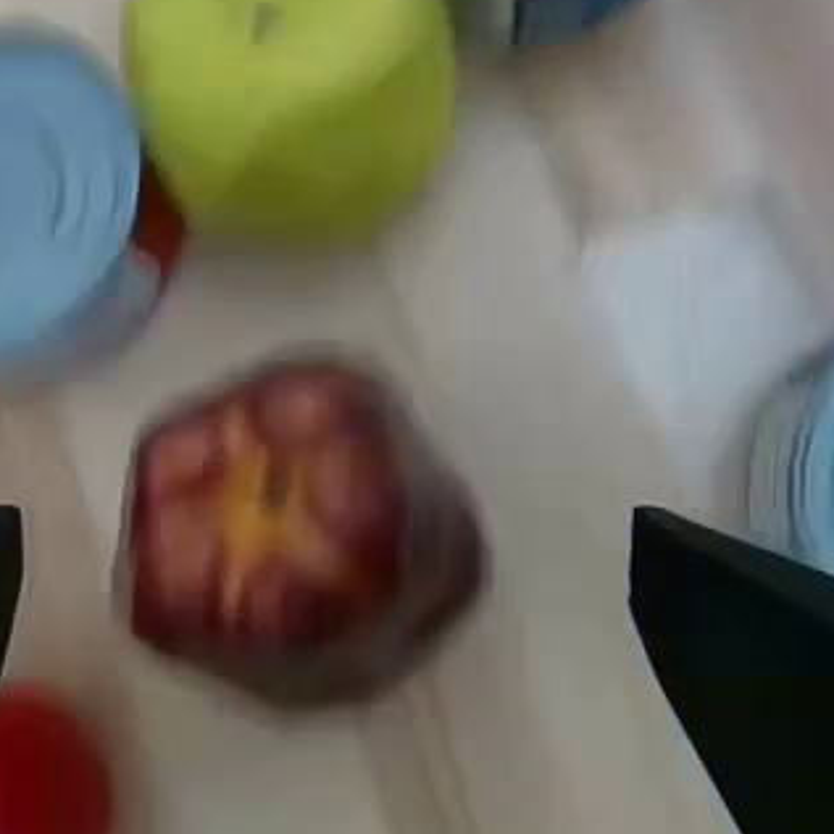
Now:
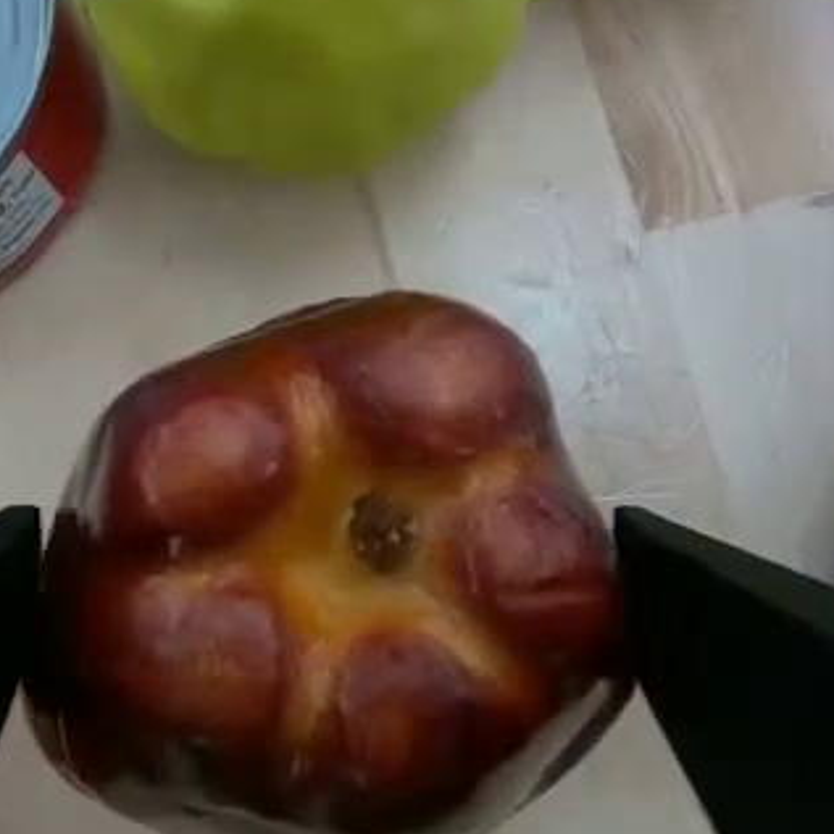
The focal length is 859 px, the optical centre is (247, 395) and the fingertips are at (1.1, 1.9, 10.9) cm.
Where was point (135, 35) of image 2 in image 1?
[194, 177]
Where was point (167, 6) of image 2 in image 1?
[209, 162]
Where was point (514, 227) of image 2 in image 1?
[482, 254]
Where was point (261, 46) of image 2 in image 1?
[266, 182]
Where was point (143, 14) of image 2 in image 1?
[196, 166]
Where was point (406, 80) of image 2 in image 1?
[366, 189]
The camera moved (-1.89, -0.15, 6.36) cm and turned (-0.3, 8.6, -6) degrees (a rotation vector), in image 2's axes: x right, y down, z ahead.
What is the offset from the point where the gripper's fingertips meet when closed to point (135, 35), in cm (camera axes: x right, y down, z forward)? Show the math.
In image 1: (194, 177)
Lens distortion: small
With the camera's turn undone = (194, 177) rotated by (0.3, -8.6, 6) degrees = (87, 157)
Parallax in y = 157 - 35 = 122 px
Pixels from centre = 157 - 395 = -238 px
Depth = (focal length · move down - pixels from centre · move ahead) / parallax = (859 · (-0.15) - (-238) · 6.36) / 122 = (-128.85 - (-1513.68)) / 122 = 1384.83 / 122 = 11.4 cm
Right of the camera = (x - centre x) · depth / focal length = (135 - 247) · 11.4 / 859 = -1.5 cm
Down from the camera = (y - centre y) · depth / focal length = (35 - 395) · 11.4 / 859 = -4.8 cm
From the fingertips = (right, down, depth) - fingertips = (-1.5, -4.8, 11.4) - (1.1, 1.9, 10.9) = (-2.6, -6.7, 0.5) cm
Between the fingers? no
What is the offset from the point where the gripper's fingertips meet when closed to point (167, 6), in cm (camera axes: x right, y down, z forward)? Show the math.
In image 1: (209, 162)
Lens distortion: small
With the camera's turn undone = (209, 162) rotated by (0.3, -8.6, 6) degrees = (104, 144)
Parallax in y = 144 - 6 = 138 px
Pixels from centre = 144 - 395 = -251 px
Depth = (focal length · move down - pixels from centre · move ahead) / parallax = (859 · (-0.15) - (-251) · 6.36) / 138 = (-128.85 - (-1596.36)) / 138 = 1467.51 / 138 = 10.6 cm
Right of the camera = (x - centre x) · depth / focal length = (167 - 247) · 10.6 / 859 = -1.0 cm
Down from the camera = (y - centre y) · depth / focal length = (6 - 395) · 10.6 / 859 = -4.8 cm
From the fingertips = (right, down, depth) - fingertips = (-1.0, -4.8, 10.6) - (1.1, 1.9, 10.9) = (-2.1, -6.7, -0.3) cm
Between the fingers? no
